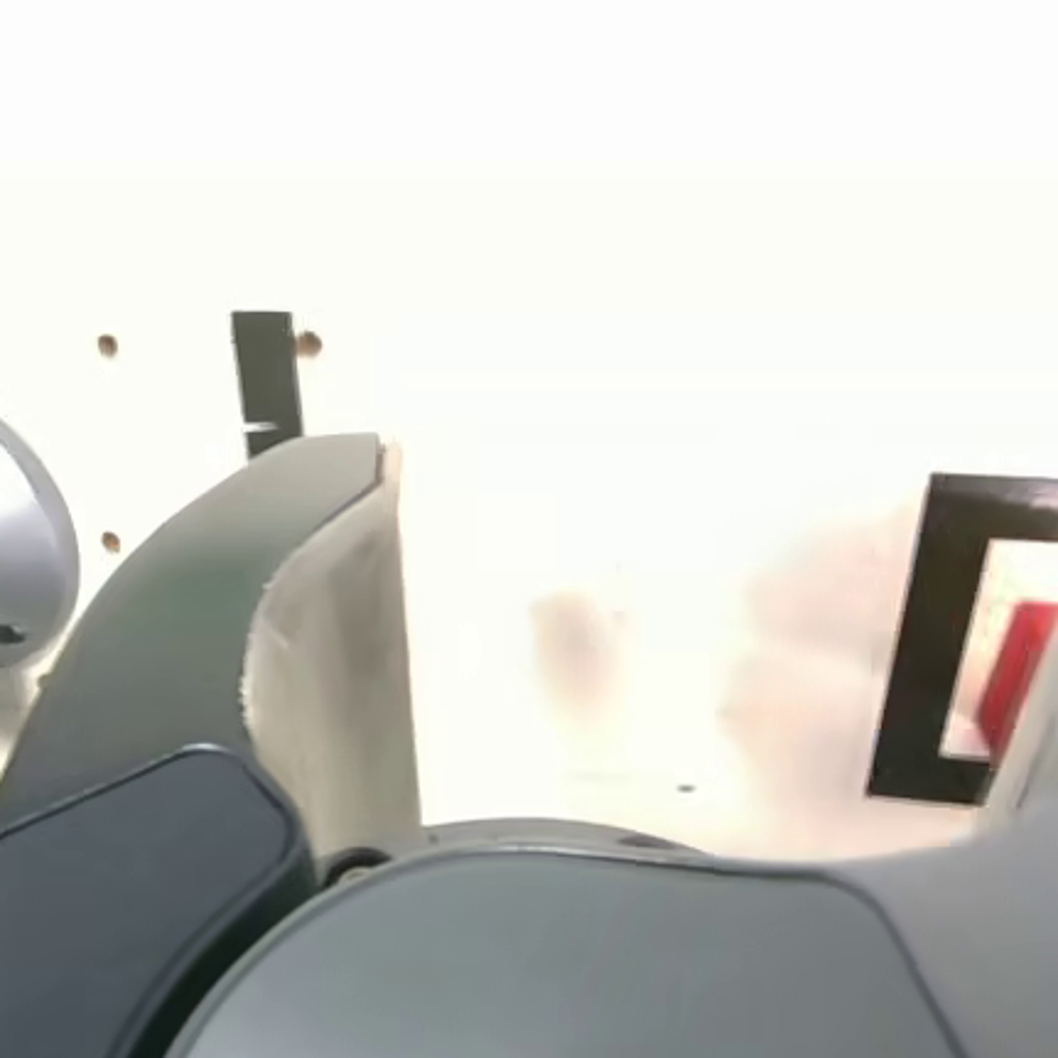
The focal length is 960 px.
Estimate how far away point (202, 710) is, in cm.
7.7
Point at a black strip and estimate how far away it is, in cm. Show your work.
Position in the image: (261, 335)
Edges: (238, 384), (297, 378)
Size in the image = √((297 - 238)² + (384 - 378)²) = 59 px
Real size ≈ 1.8 cm
Depth = focal length · real size / size in the image = 960 · 1.8 / 59 = 29.3 cm
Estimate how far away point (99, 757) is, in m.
0.075
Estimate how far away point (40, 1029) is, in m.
0.059
